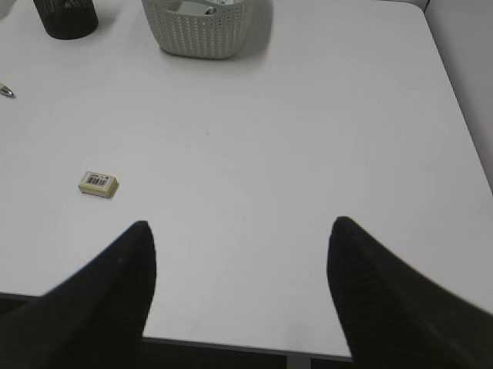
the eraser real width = 0.024 m
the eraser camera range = 0.390 m
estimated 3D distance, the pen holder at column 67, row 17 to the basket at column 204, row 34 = 0.206 m
